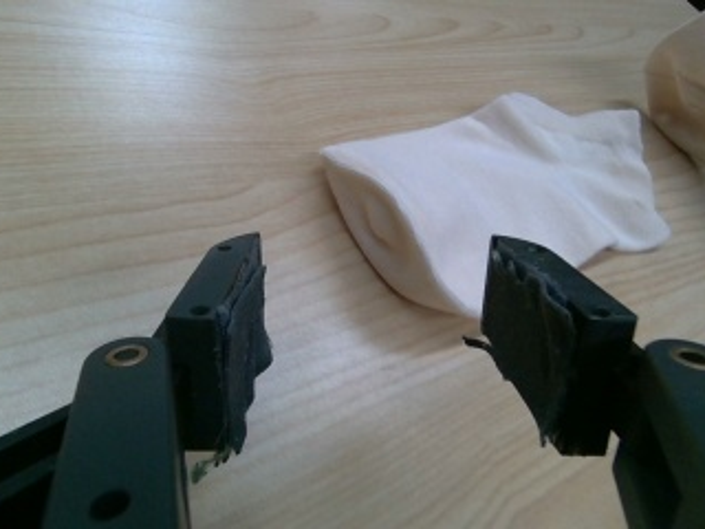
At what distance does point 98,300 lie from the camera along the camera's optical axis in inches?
4.66

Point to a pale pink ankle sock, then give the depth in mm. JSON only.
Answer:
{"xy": [501, 199], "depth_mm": 192}

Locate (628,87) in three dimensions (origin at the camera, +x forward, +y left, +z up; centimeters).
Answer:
(30.9, -17.4, 11.2)

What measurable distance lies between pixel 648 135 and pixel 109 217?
0.945ft

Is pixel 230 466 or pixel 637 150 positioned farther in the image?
pixel 637 150

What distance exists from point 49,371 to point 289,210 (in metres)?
0.082

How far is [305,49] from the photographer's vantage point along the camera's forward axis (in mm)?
206

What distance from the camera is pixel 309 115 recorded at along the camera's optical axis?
0.185 m

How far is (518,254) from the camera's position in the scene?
92mm

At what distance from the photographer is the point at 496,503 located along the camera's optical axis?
0.130m

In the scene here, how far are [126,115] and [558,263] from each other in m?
0.137

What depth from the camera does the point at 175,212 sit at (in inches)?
5.52

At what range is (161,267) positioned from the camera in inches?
5.10

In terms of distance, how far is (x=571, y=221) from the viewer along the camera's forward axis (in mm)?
196

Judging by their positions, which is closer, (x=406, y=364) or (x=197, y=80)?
(x=406, y=364)

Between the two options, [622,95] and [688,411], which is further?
[622,95]

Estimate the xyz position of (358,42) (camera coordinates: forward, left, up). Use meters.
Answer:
(0.223, -0.002, 0.104)

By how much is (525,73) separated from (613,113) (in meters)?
0.055
